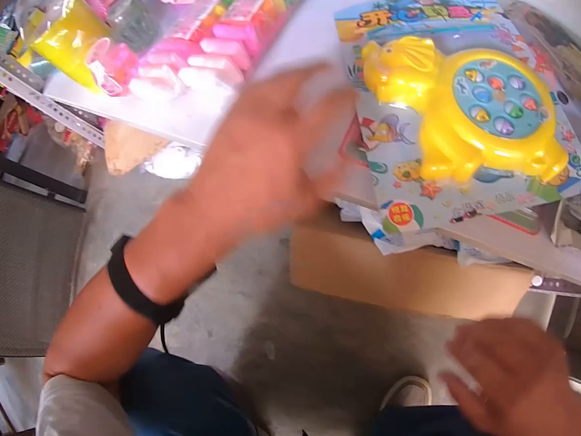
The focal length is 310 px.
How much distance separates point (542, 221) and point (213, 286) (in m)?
0.639

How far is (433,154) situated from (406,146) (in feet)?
0.116

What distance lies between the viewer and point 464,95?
0.254m

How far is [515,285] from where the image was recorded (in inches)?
16.76

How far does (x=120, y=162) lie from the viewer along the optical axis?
0.730m

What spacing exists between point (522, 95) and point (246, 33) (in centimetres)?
32.9

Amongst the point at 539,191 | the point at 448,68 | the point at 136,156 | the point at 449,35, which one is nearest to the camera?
the point at 539,191

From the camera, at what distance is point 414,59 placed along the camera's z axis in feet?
0.893

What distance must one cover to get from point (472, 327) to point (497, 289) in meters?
0.306

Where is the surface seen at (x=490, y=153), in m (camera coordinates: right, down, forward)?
(0.191, -0.061, 0.243)

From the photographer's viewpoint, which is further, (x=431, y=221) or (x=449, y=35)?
(x=449, y=35)

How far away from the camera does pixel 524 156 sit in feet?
0.753

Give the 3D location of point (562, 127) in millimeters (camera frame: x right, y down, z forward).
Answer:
(310, -103, 233)

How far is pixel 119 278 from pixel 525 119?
39.7 cm

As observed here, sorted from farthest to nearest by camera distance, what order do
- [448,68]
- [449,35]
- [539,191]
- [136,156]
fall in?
1. [136,156]
2. [449,35]
3. [448,68]
4. [539,191]

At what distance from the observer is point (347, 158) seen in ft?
1.021

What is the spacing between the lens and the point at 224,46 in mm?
324

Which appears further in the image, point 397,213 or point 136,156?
point 136,156

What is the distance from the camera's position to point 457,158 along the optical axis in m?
0.253

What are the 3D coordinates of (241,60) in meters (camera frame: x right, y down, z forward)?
(-0.064, -0.190, 0.334)

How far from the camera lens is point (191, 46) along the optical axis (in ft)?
1.114

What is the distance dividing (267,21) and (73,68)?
325mm

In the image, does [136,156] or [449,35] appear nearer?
[449,35]
